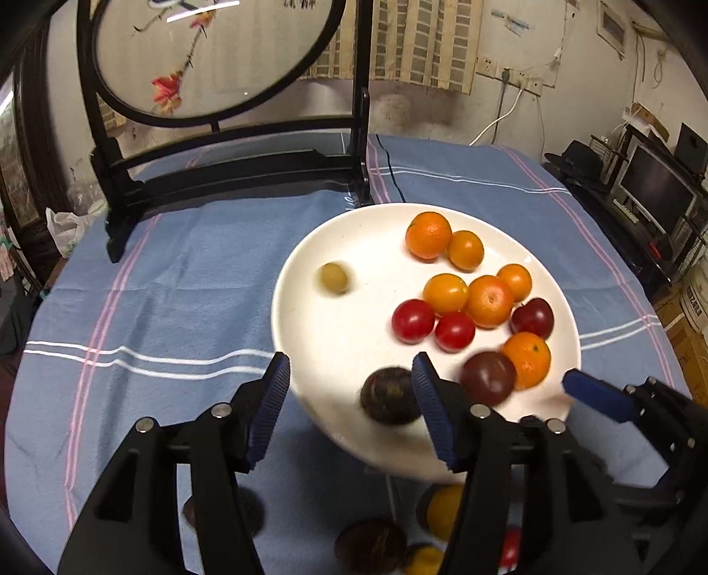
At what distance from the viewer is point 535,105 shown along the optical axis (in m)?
0.748

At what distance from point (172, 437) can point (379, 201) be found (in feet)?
1.108

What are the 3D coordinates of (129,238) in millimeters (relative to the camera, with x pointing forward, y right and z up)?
(285, -310, 74)

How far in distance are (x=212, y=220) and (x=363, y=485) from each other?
31.4cm

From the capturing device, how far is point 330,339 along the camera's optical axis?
0.644ft

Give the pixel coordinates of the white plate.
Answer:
(310, 327)

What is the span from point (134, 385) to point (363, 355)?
192 mm

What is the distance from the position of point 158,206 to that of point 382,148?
391 millimetres

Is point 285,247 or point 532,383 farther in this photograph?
point 285,247

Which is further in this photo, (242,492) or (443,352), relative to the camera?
(443,352)

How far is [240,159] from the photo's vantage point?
0.283 m

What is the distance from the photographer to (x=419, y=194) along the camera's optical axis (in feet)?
1.169

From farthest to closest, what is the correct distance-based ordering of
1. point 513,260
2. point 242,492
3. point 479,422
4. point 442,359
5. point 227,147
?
point 227,147 > point 513,260 > point 442,359 > point 242,492 > point 479,422

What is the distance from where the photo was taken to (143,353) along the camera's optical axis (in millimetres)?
181

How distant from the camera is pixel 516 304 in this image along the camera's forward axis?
213 mm

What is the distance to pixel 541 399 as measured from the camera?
6.18 inches

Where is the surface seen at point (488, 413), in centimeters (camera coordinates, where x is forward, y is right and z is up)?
(7.2, 4.4, -3.9)

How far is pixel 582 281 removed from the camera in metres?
0.257
